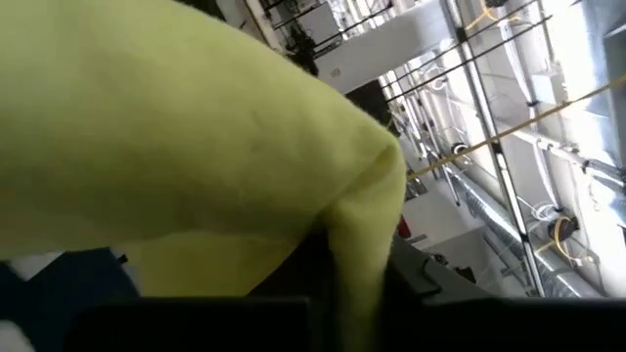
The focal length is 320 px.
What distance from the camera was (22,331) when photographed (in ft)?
0.804

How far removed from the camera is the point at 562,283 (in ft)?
11.478

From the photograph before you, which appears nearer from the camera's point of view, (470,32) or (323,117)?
(323,117)

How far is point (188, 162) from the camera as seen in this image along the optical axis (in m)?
0.072

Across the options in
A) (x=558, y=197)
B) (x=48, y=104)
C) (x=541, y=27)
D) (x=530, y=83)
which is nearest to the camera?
(x=48, y=104)

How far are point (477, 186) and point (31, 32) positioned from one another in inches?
184.07

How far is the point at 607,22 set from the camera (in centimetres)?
199.1

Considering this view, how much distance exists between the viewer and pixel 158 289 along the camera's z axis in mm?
108

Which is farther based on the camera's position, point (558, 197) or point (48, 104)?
point (558, 197)

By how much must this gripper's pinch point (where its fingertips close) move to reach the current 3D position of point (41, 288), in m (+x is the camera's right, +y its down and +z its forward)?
(-0.232, 0.072, 0.145)

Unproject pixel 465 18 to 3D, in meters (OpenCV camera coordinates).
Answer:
(1.487, -1.576, 3.105)

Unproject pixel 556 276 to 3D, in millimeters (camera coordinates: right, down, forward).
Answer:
(2719, 1114, 3531)

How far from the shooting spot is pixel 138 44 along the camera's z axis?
0.073 meters

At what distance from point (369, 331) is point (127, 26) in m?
0.092

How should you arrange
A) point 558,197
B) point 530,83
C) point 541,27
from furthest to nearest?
1. point 558,197
2. point 530,83
3. point 541,27

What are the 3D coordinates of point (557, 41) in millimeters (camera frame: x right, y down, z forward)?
(1831, -1027, 2369)

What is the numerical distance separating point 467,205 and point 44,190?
485.3 centimetres

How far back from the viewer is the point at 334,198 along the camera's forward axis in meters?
0.080

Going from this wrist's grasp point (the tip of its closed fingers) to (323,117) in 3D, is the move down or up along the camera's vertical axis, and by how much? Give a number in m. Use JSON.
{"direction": "up", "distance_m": 0.034}

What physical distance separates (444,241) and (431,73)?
7.387 feet

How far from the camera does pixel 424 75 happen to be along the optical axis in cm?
383.4

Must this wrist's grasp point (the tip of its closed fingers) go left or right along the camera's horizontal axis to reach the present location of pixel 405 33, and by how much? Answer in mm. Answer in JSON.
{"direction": "right", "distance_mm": 838}

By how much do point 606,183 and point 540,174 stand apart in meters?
0.805

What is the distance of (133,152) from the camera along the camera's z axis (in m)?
0.070

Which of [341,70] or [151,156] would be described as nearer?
[151,156]

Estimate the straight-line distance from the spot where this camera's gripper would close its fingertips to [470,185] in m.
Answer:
4.585
